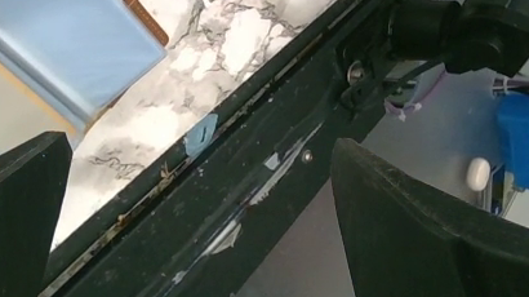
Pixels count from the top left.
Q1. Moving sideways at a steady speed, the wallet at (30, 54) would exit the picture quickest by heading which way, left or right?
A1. left

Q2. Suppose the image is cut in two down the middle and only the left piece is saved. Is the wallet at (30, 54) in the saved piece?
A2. yes

